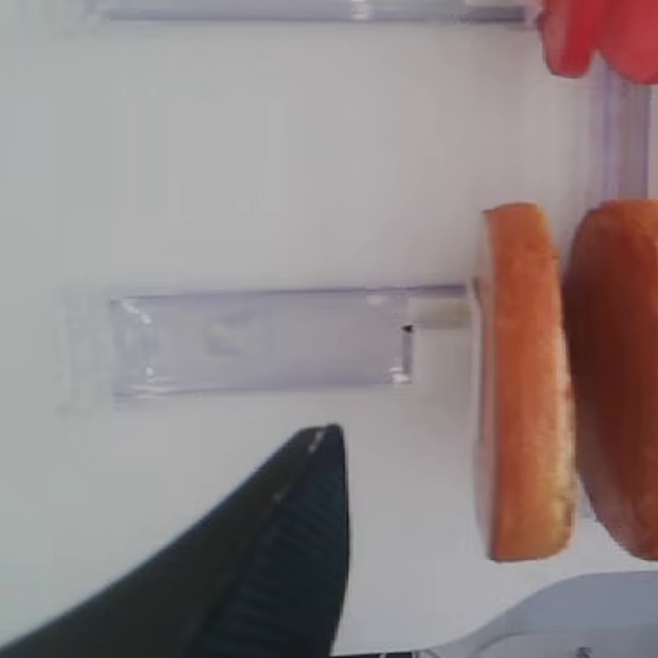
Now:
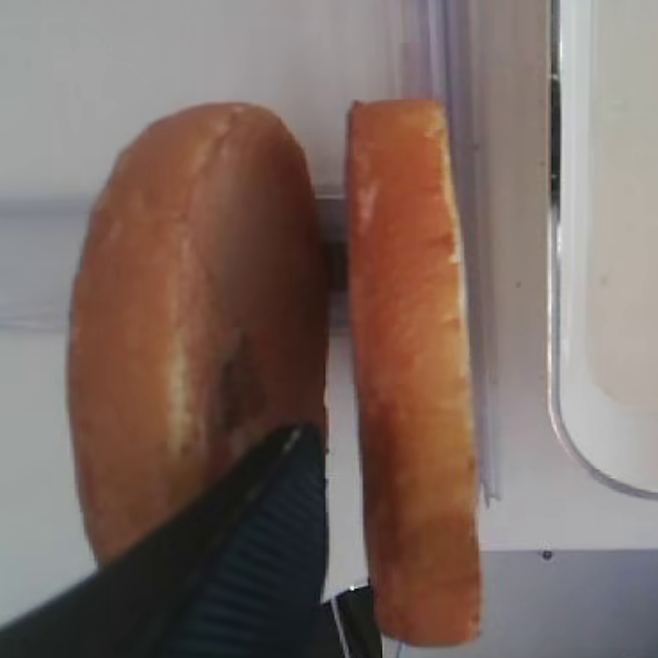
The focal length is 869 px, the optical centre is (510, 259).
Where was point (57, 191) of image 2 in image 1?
[325, 279]
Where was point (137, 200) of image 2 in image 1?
[521, 247]
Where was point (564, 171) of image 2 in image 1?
out of view
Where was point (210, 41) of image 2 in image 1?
[450, 170]
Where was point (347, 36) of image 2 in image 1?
[546, 166]
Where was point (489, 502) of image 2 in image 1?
hidden
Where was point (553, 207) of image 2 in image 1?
out of view
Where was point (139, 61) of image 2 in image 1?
[398, 184]
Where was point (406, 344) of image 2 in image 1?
out of view
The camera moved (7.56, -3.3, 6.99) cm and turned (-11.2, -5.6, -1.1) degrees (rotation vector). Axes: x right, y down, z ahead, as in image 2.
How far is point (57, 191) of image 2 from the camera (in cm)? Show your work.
In image 1: (325, 279)
Lens distortion: small
Without the rotation = (325, 279) rotated by (11.2, 5.6, 1.1) degrees = (412, 106)
Parallax in x = 412 - 57 = 355 px
Pixels from centre = 412 - 510 = -98 px
Depth = (focal length * move right - pixels from centre * move ahead) / parallax = (869 * 7.56 - (-98) * 6.99) / 355 = (6569.64 - (-685.02)) / 355 = 7254.66 / 355 = 20.4 cm
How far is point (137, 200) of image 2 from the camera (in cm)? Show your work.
In image 1: (521, 247)
Lens distortion: small
Without the rotation = (521, 247) rotated by (11.2, 5.6, 1.1) degrees = (610, 75)
Parallax in x = 610 - 137 = 473 px
Pixels from centre = 610 - 510 = 100 px
Depth = (focal length * move right - pixels from centre * move ahead) / parallax = (869 * 7.56 - 100 * 6.99) / 473 = (6569.64 - 699) / 473 = 5870.64 / 473 = 12.4 cm
